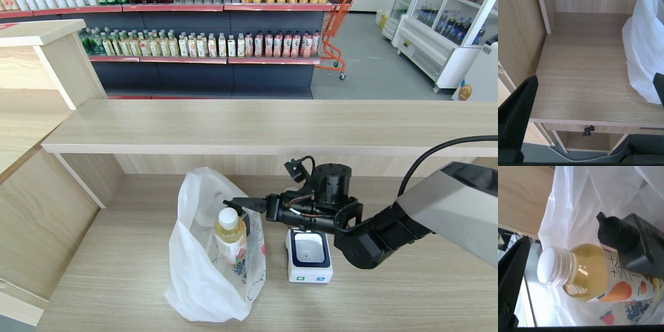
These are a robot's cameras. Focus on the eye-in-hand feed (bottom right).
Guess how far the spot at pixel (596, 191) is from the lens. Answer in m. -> Estimated at 0.237 m.
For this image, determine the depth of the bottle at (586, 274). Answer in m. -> Roughly 0.154 m.
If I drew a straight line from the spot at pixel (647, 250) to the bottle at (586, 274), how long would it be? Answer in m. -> They're about 0.062 m apart.
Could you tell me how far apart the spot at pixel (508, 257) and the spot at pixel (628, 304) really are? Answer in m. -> My estimate is 0.226 m.
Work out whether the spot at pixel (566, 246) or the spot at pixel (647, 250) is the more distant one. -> Probably the spot at pixel (566, 246).
